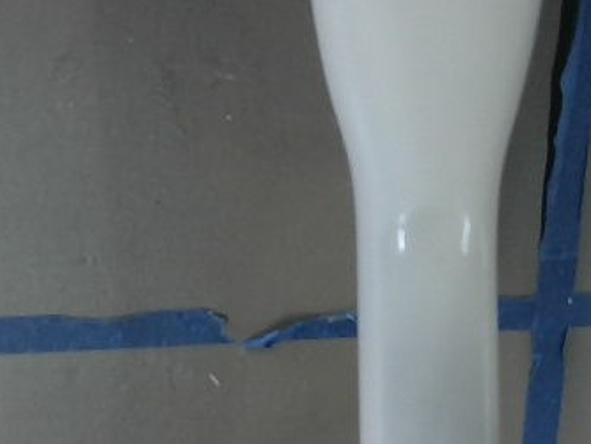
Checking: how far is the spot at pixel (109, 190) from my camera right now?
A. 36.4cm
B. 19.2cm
B

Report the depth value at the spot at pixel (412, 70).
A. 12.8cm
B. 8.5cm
A

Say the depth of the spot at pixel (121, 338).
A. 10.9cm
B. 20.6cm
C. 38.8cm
B

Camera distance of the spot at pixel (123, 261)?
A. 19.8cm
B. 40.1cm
A

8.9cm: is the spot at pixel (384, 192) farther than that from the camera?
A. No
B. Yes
B

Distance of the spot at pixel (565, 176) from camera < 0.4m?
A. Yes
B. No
A

